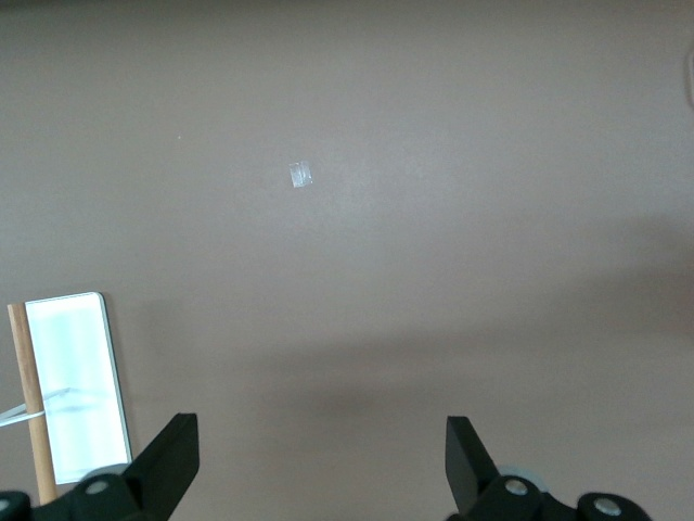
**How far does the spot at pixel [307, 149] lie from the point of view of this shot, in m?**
0.527 m.

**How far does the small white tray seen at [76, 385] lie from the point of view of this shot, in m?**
0.546 m.

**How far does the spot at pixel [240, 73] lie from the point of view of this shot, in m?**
0.527 m.

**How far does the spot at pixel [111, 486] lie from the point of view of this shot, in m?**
0.103 m.

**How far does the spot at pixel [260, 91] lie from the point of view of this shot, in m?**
0.527 m.

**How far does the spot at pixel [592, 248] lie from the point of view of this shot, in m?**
0.519 m.

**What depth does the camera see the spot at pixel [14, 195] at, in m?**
0.542 m.

